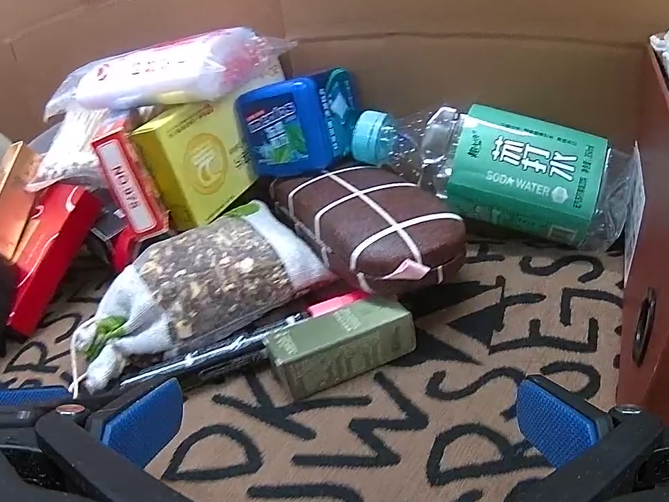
### To put the red box at [67, 210] where the gold-green rectangular box at [316, 354] is, should it go right or left in the photo?
right

### Is the gripper opening of 70 millimeters wide enough to fit around the gold-green rectangular box at [316, 354]?
yep

### If the gold-green rectangular box at [316, 354] were slid to the red box at [67, 210], which way would it move in the image, down or up?
up

